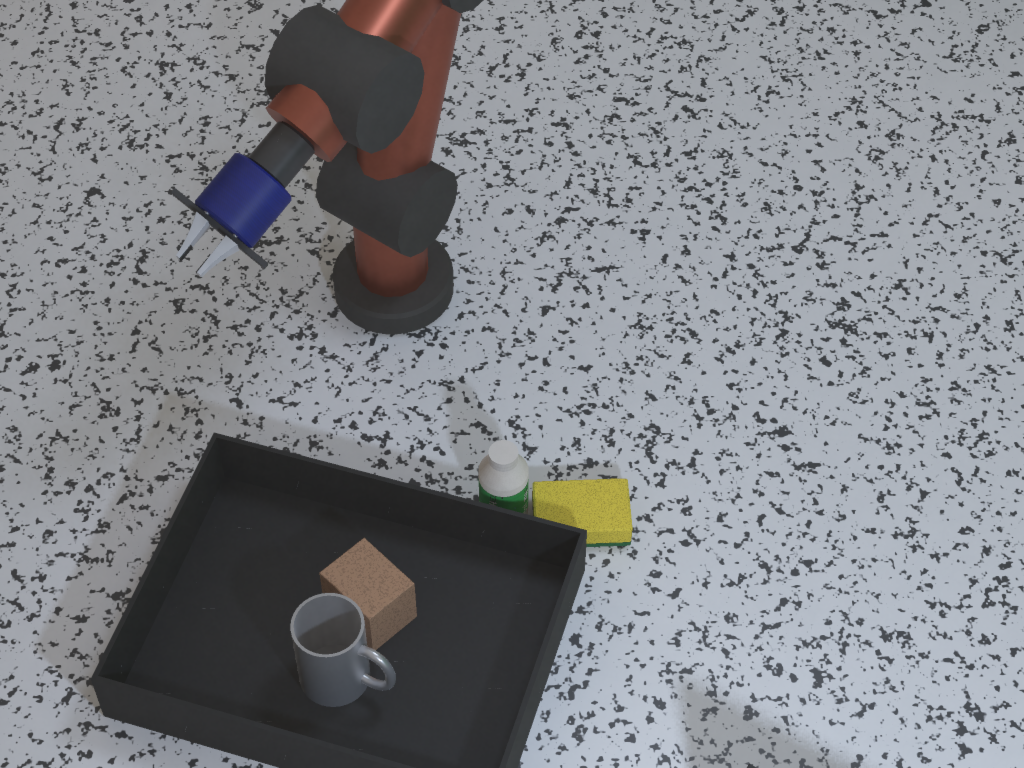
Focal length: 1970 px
### From where this photo was taken, how far away is the sponge at column 587, row 508?
a. 1.30 m
b. 3.15 m
c. 2.02 m
c

### Please tell me the depth of the box at column 372, row 590 as seen from the camera.
a. 1.92 m
b. 1.04 m
c. 3.55 m
a

### Estimate how far the sponge at column 587, row 508 lies from the box at column 372, row 590 in the physical scene.
a. 0.12 m
b. 0.06 m
c. 0.25 m
d. 0.52 m
c

